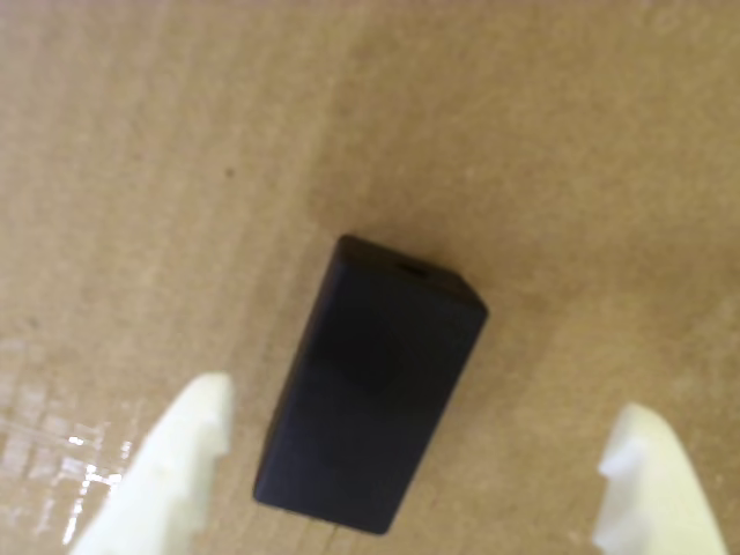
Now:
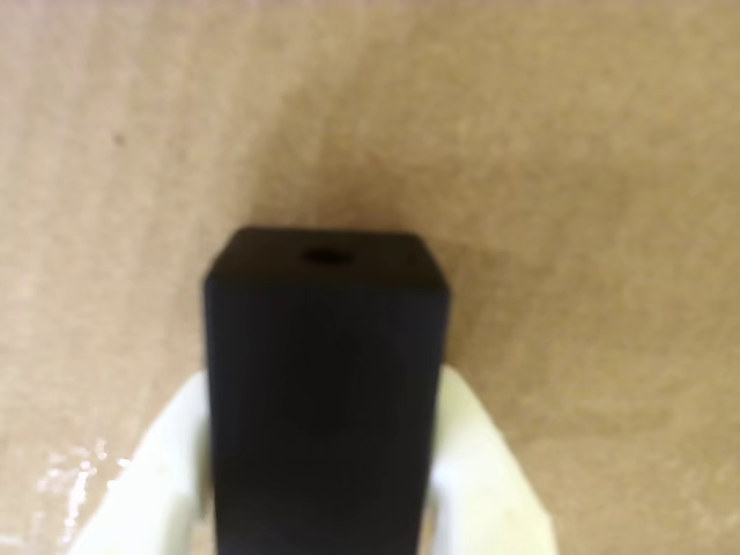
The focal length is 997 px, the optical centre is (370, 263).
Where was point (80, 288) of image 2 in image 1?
[188, 278]
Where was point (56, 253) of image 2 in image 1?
[173, 252]
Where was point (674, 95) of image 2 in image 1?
[615, 158]
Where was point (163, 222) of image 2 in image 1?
[253, 233]
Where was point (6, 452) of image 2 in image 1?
[118, 401]
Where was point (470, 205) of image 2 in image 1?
[471, 229]
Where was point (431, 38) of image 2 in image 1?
[452, 112]
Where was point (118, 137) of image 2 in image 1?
[229, 171]
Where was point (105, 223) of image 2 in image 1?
[212, 232]
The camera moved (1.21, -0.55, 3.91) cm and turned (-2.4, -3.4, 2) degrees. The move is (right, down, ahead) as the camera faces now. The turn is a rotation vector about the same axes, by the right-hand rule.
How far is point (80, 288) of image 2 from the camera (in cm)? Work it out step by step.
Match in image 1: (188, 278)
Lens distortion: small
With the camera's turn undone = (188, 278) rotated by (2.4, 3.4, -2) degrees = (248, 242)
Disparity in x = 248 − 80 = 168 px
Pixels from centre = 248 − 370 = -122 px
Depth = (focal length × move right − pixels from centre × move ahead) / disparity = (997 × 1.21 − (-122) × 3.91) / 168 = (1206.37 − (-477.02)) / 168 = 1683.39 / 168 = 10.0 cm
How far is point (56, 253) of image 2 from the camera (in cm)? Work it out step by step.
Match in image 1: (173, 252)
Lens distortion: small
With the camera's turn undone = (173, 252) rotated by (2.4, 3.4, -2) degrees = (233, 216)
Disparity in x = 233 − 56 = 177 px
Pixels from centre = 233 − 370 = -137 px
Depth = (focal length × move right − pixels from centre × move ahead) / disparity = (997 × 1.21 − (-137) × 3.91) / 177 = (1206.37 − (-535.67)) / 177 = 1742.04 / 177 = 9.8 cm
